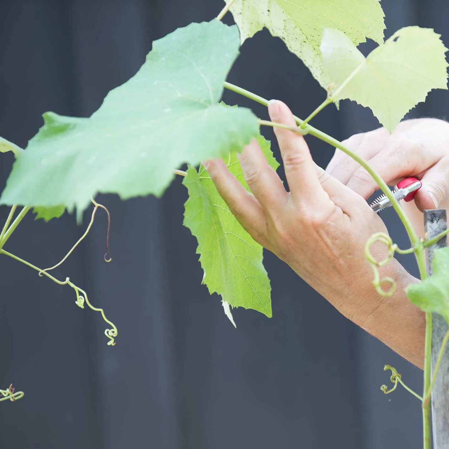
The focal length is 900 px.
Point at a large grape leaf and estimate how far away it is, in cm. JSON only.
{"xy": [139, 128], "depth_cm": 46.1}
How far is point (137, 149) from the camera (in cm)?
44.5
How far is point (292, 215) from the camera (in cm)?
57.4
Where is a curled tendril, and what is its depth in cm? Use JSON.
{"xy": [79, 295], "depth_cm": 60.1}
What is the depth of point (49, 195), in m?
0.44
